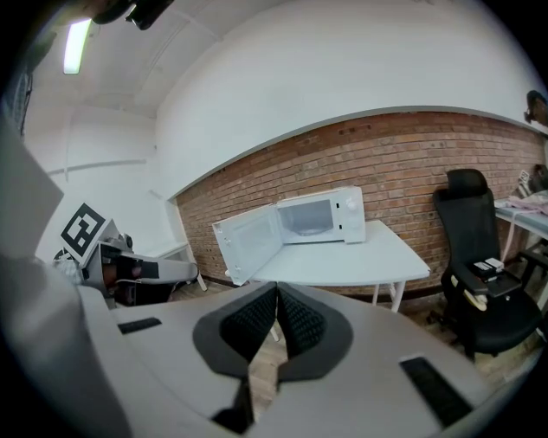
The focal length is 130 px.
**Give me the depth of the microwave at pixel (x=321, y=217).**
81.3 cm

**I'd like the distance from the camera to the spot at (x=333, y=175).**
82.0 cm

**what is distance of the spot at (x=242, y=210) to the camera**
125.0 cm

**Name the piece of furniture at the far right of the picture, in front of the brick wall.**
It is a black office chair with a headrest.

**For this image, determine the depth of the spot at (x=281, y=267).**
52.9 cm

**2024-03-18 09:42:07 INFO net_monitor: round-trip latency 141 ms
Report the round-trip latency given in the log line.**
141 ms

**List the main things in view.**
Microwave, white table, office chair, brick wall, gripper, black-and-white marker

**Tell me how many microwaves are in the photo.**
There is one microwave.

